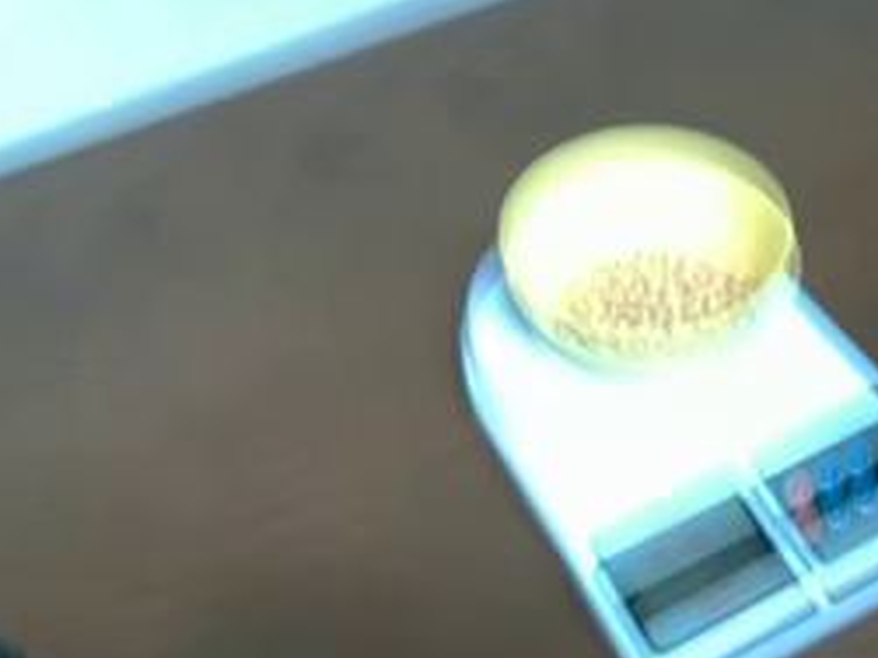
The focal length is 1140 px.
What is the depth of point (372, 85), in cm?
67.7
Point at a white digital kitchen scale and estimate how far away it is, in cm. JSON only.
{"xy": [743, 481], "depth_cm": 45.1}
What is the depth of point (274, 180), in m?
0.621
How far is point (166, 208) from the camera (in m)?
0.612
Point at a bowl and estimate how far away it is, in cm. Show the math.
Position in the image: (648, 253)
Endpoints: (508, 277), (787, 208)
Apparent span = sqrt((787 - 508)^2 + (277 - 208)^2) = 287 px
Physical span: about 11.8 cm
Distance from the camera = focal length * physical span / apparent span = 1140 * 11.8 / 287 = 46.9 cm
